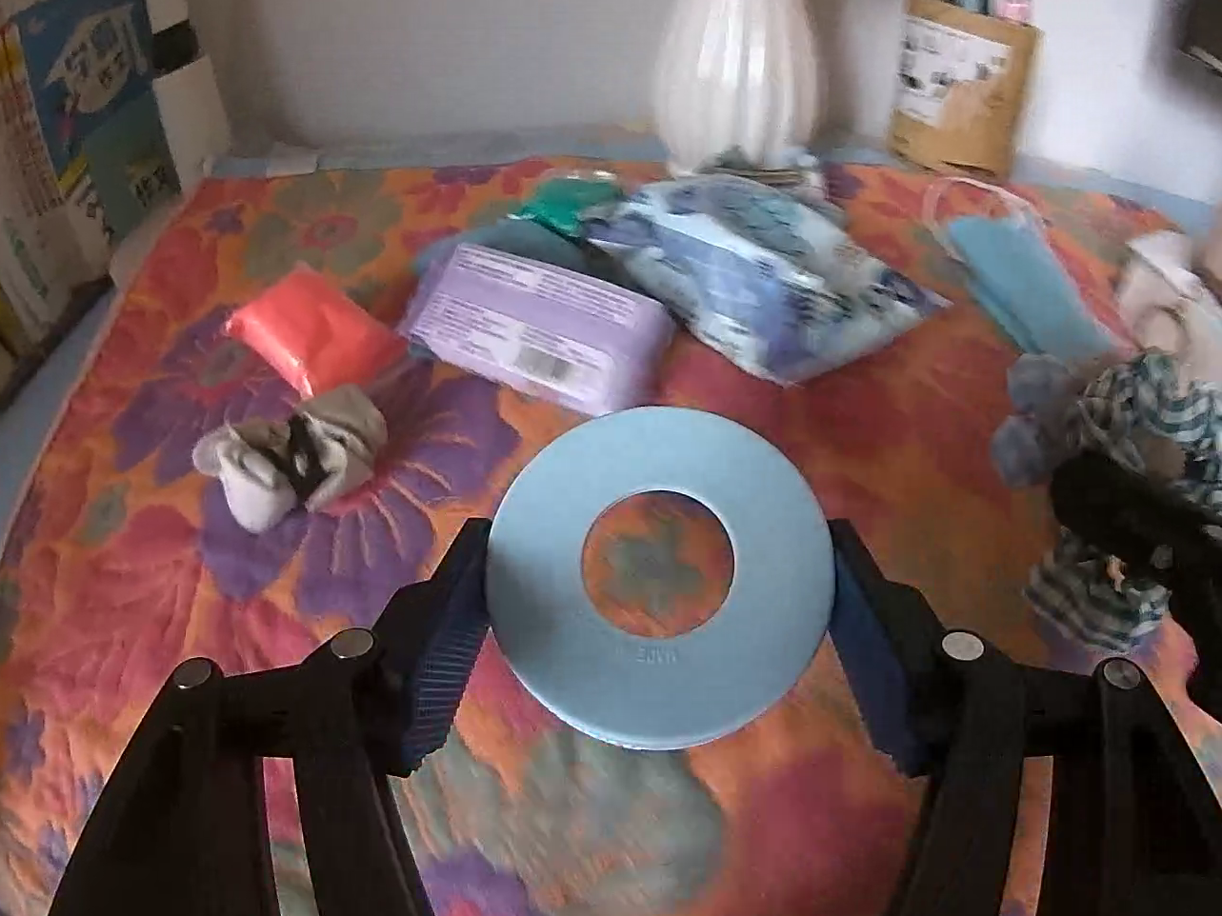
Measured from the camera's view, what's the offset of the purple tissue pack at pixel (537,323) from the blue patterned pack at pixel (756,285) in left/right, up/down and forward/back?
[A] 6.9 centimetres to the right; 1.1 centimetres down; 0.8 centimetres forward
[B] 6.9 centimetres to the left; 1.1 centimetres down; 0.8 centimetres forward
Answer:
B
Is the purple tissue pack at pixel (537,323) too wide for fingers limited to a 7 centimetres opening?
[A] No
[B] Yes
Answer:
A
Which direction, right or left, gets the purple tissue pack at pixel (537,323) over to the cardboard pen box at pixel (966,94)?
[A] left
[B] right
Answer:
B
